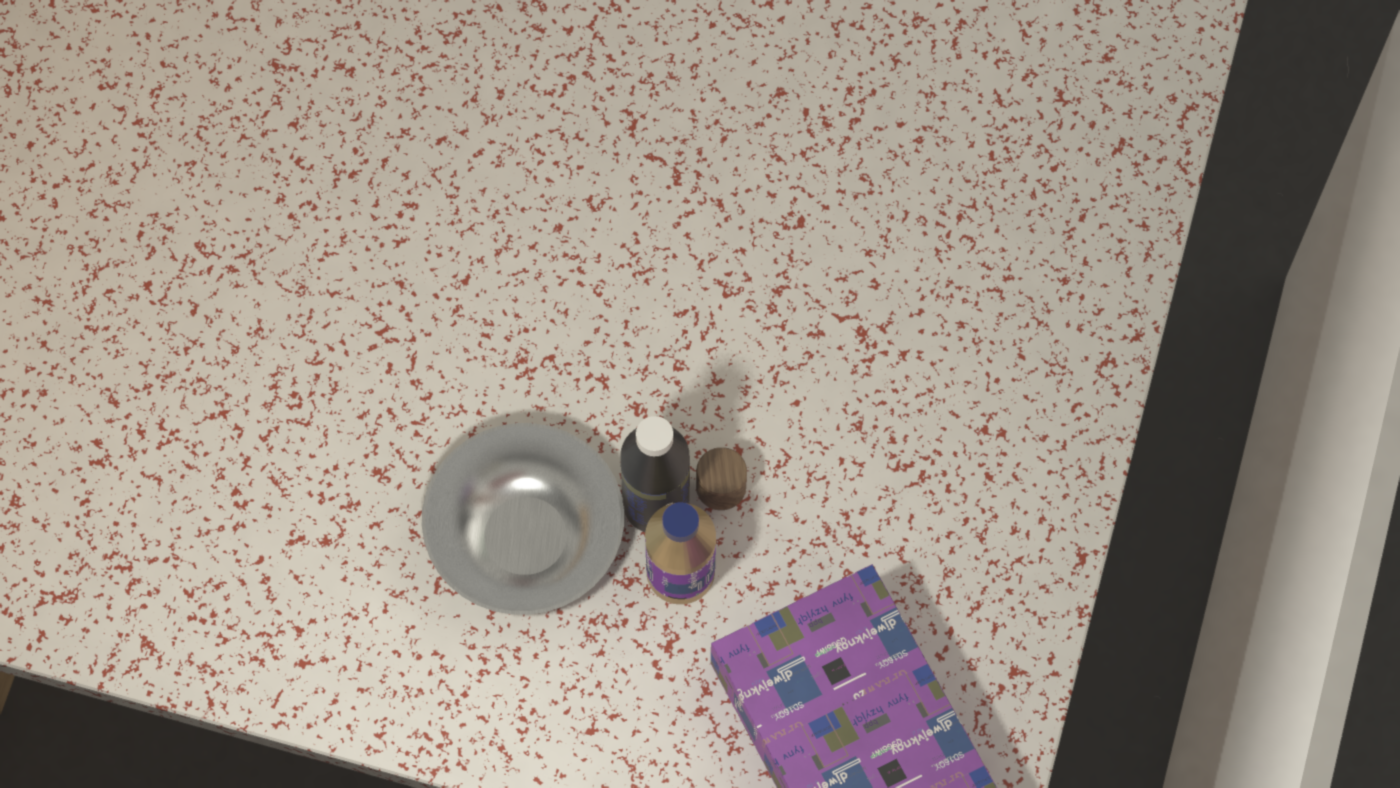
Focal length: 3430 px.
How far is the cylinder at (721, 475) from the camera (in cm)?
294.0
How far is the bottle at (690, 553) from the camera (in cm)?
283.3
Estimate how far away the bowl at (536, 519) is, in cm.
290.1
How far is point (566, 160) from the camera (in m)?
3.067
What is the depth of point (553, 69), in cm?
309.9
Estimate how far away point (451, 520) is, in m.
2.926
